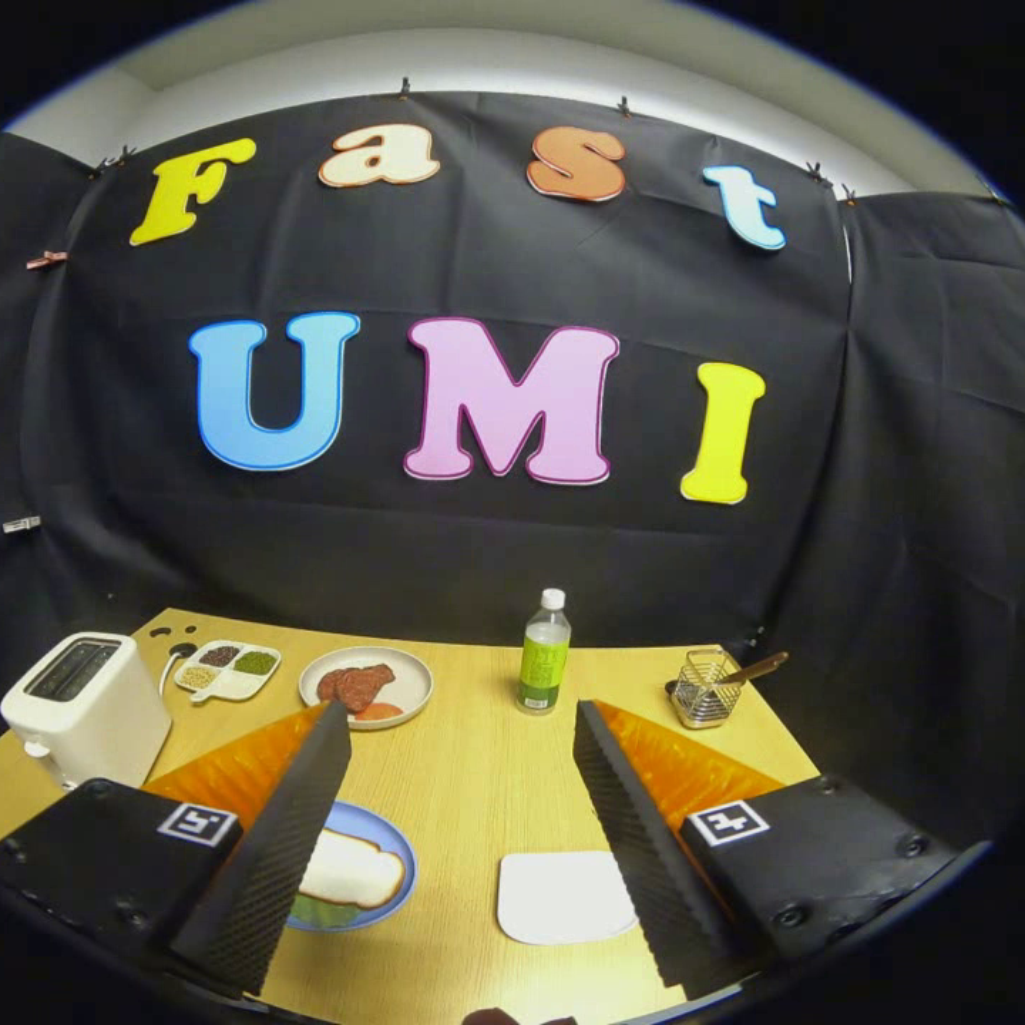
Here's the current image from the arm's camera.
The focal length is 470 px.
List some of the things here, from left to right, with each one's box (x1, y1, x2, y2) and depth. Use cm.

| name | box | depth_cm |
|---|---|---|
| white divided tray | [172, 639, 282, 705] | 60.7 |
| colorful letter cutout | [189, 312, 360, 471] | 70.2 |
| blue plate | [288, 801, 417, 932] | 37.7 |
| white plate | [299, 646, 433, 730] | 66.6 |
| brown meat slice | [335, 663, 394, 715] | 62.9 |
| colorful letter cutout | [404, 317, 619, 485] | 71.6 |
| green labeled bottle | [518, 588, 571, 715] | 58.0 |
| metal wire basket | [669, 649, 747, 729] | 57.2 |
| colorful letter cutout | [680, 363, 766, 504] | 72.8 |

